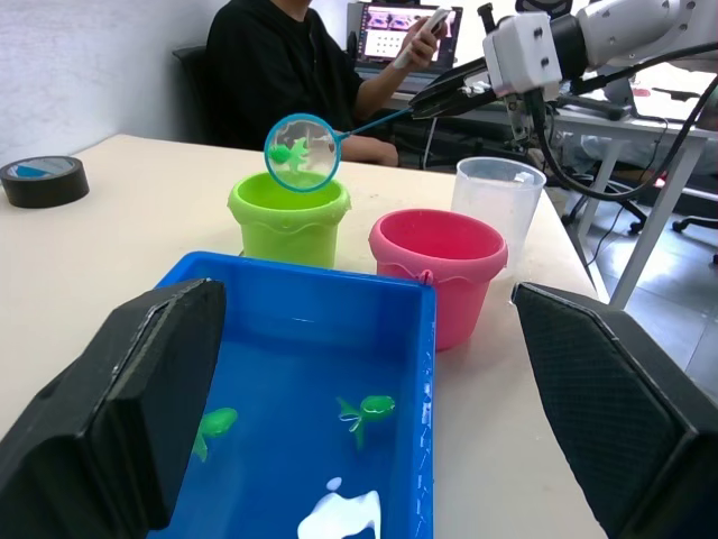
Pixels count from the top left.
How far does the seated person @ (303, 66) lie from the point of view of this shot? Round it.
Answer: 41 inches.
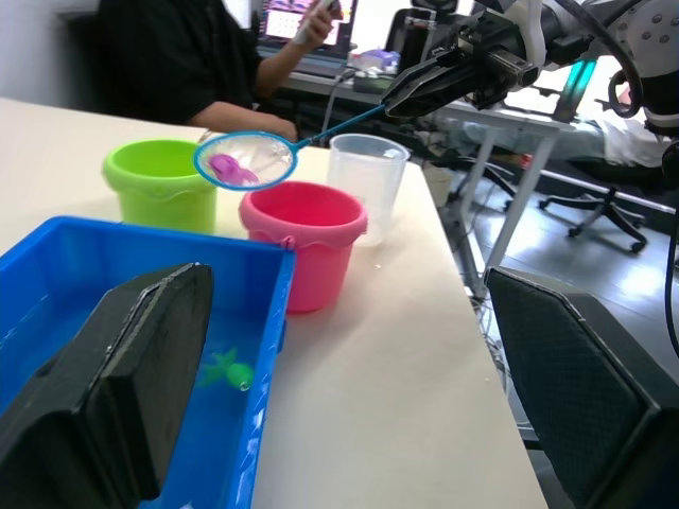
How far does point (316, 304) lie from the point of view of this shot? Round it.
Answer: 15 inches.
